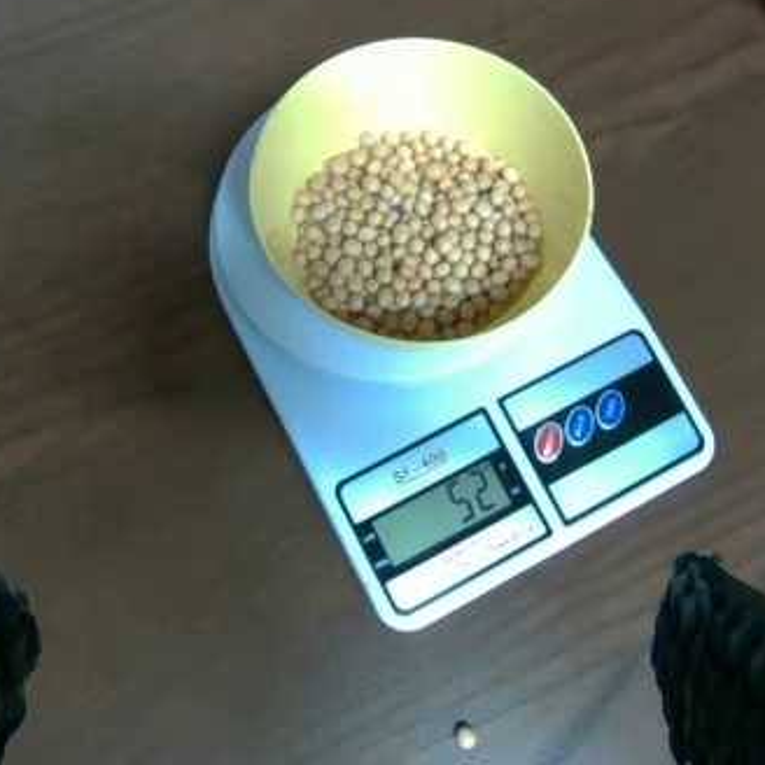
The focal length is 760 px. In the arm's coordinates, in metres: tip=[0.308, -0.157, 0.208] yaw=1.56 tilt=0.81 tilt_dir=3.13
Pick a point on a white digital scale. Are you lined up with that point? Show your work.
White digital scale: pixel (476, 453)
Where the gripper would land if lowered straight down: (341, 622)
Gap right in the image ≈ 0.052 m
Gap up in the image ≈ 0.064 m
Image right, in the arm's axes = (cos(yaw), sin(yaw)) = (cos(1.56), sin(1.56)) = (0.011, 1.000)
Image up, in the arm's axes = (-sin(yaw), cos(yaw)) = (-1.000, 0.011)
Move = gap right · image right + gap up · image up = 0.052 · (0.011, 1.000) + 0.064 · (-1.000, 0.011) = (-0.063, 0.053) m
New position = tip + move = (0.308, -0.157) + (-0.063, 0.053) = (0.245, -0.104) m
Distance to move = √((-0.063)² + 0.053²) = 0.082 m
Lined up (within 0.02 m)? 0.082 ≥ 0.02, so no
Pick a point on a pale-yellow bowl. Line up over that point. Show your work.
Pale-yellow bowl: pixel (404, 85)
Where the gripper would land if lowered straight down: (341, 622)
Gap right in the image ≈ 0.023 m
Gap up in the image ≈ 0.196 m
Image right, in the arm's axes = (cos(yaw), sin(yaw)) = (cos(1.56), sin(1.56)) = (0.011, 1.000)
Image up, in the arm's axes = (-sin(yaw), cos(yaw)) = (-1.000, 0.011)
Move = gap right · image right + gap up · image up = 0.023 · (0.011, 1.000) + 0.196 · (-1.000, 0.011) = (-0.196, 0.025) m
New position = tip + move = (0.308, -0.157) + (-0.196, 0.025) = (0.112, -0.132) m
Distance to move = √((-0.196)² + 0.025²) = 0.198 m
Lined up before moving (within 0.02 m)? 0.198 ≥ 0.02, so no
